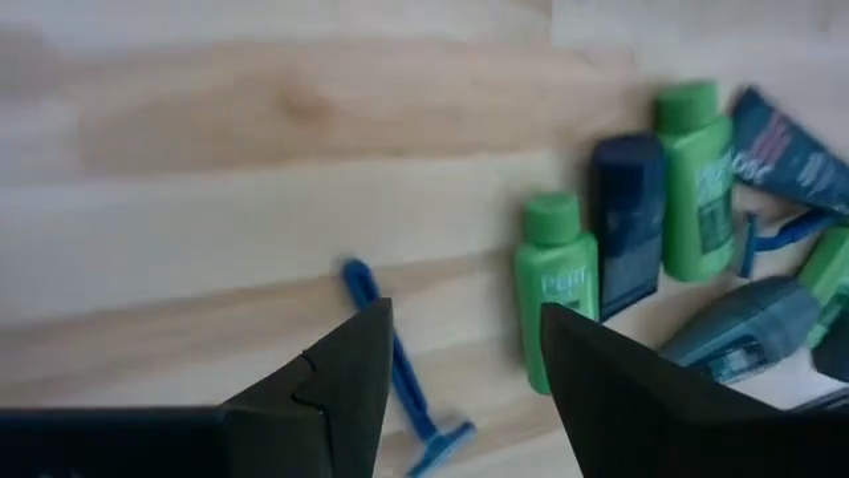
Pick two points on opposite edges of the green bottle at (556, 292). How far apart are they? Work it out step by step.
Actual size ≈ 4.0 cm
Opposite edges: (515, 294), (597, 291)
Apparent size = sqrt((597 - 515)^2 + (294 - 291)^2) = 82 px
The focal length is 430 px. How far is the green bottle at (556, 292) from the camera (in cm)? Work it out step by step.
Depth = focal length * actual size / apparent size = 430 * 4.0 / 82 = 21.0 cm
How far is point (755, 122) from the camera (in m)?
0.22
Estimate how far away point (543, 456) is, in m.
0.28
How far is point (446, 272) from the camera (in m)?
0.20
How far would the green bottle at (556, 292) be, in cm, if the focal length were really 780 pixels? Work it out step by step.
Depth = focal length * actual size / apparent size = 780 * 4.0 / 82 = 38.0 cm
